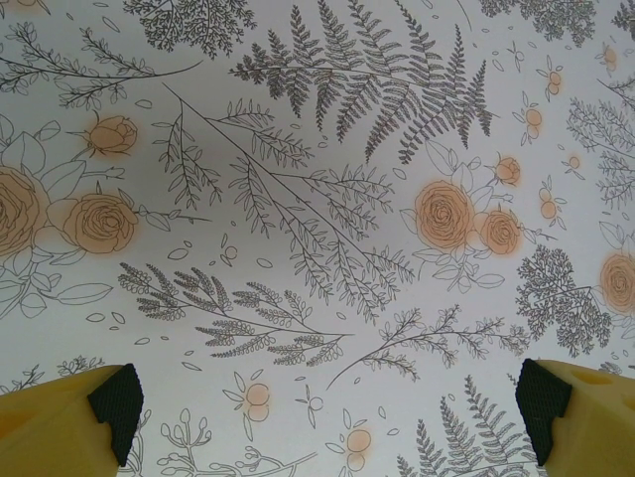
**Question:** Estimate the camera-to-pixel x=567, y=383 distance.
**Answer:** The distance from the camera to pixel x=567, y=383 is 7.6 centimeters.

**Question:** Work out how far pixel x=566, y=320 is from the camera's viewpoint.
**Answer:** The distance between the lens and pixel x=566, y=320 is 24.3 centimeters.

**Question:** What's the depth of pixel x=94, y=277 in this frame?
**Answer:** Pixel x=94, y=277 lies at roughly 16.4 centimeters from the camera.

